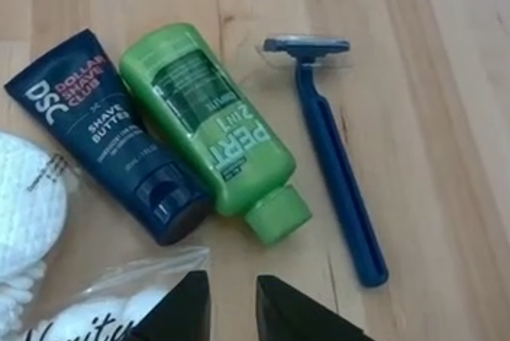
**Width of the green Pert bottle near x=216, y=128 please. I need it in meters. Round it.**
Approximately 0.03 m

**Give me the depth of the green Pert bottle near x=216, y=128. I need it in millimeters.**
Approximately 180 mm

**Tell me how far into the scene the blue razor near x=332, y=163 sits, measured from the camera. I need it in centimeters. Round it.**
Approximately 20 cm

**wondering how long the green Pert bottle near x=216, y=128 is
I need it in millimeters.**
Approximately 98 mm

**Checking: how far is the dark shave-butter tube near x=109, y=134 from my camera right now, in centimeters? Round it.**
Approximately 18 cm

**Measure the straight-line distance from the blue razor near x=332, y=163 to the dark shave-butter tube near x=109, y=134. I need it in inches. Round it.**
Approximately 4 in

